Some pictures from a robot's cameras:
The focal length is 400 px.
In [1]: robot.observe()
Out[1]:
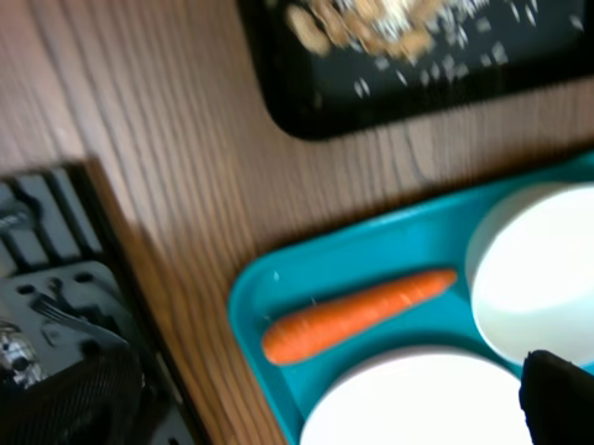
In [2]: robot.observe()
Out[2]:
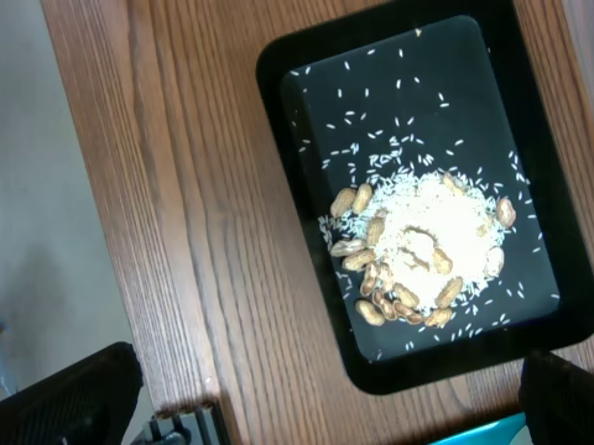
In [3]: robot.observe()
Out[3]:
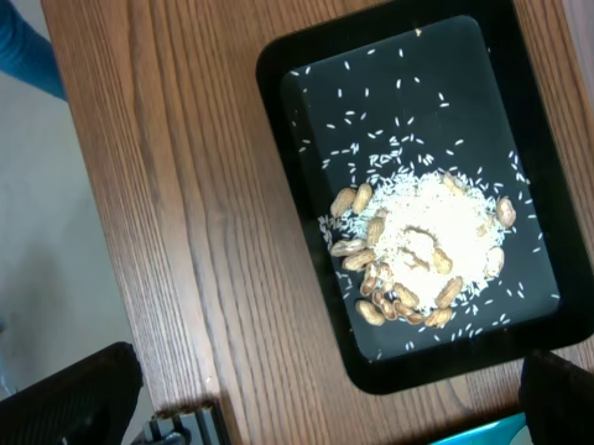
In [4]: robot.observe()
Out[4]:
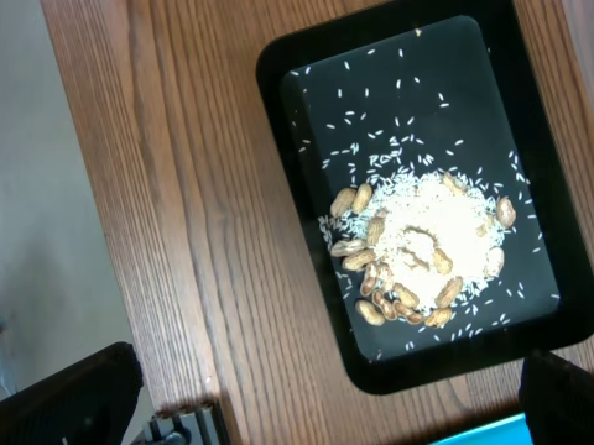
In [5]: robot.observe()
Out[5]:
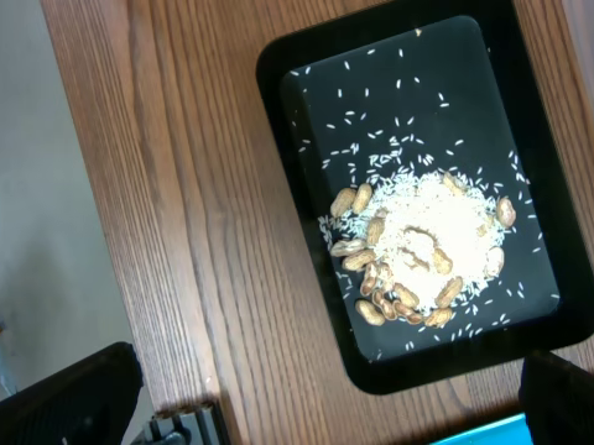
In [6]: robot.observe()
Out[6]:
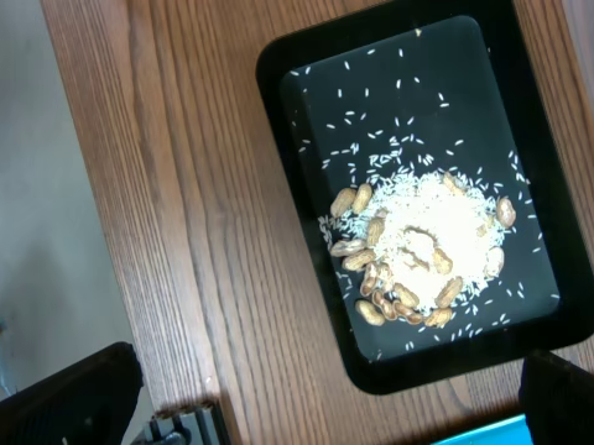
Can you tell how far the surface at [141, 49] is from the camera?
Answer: 34.9 cm
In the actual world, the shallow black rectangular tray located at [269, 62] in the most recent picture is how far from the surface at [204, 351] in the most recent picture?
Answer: 24.2 cm
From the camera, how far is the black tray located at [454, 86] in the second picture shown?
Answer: 30.8 cm
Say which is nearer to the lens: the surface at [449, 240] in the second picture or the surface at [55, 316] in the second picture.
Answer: the surface at [449, 240] in the second picture
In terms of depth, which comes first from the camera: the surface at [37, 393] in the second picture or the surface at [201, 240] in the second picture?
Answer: the surface at [37, 393] in the second picture
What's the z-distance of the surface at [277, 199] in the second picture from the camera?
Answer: 33.5 cm
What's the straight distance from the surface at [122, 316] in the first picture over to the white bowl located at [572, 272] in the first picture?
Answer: 29.6 cm
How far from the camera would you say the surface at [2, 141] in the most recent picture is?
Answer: 125.0 cm
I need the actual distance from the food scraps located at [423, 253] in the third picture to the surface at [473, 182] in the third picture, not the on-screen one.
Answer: 6.9 cm
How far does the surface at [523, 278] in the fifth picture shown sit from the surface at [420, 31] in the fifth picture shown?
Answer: 21.4 cm
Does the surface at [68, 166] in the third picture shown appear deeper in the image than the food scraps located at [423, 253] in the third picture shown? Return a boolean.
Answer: true
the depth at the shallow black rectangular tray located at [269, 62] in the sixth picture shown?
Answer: 31.0 cm
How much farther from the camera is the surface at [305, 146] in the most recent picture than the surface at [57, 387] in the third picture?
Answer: 25.5 cm
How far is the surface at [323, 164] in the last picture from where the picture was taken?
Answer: 32.6 cm
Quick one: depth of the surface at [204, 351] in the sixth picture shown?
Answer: 34.8 cm
